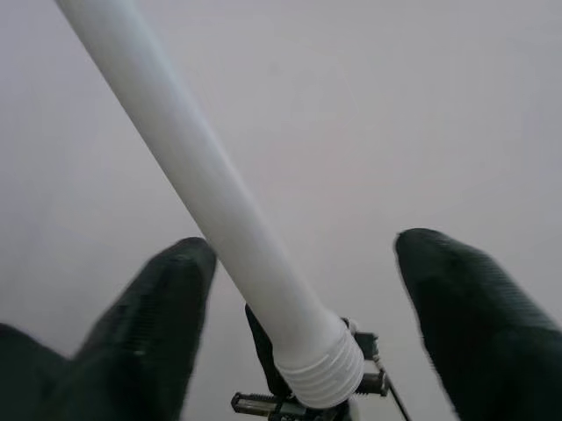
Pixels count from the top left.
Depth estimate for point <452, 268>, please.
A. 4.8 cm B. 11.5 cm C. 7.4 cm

C

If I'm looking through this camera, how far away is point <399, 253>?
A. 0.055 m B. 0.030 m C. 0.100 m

C

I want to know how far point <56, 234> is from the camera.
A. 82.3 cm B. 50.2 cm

A

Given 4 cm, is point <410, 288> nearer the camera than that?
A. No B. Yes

A

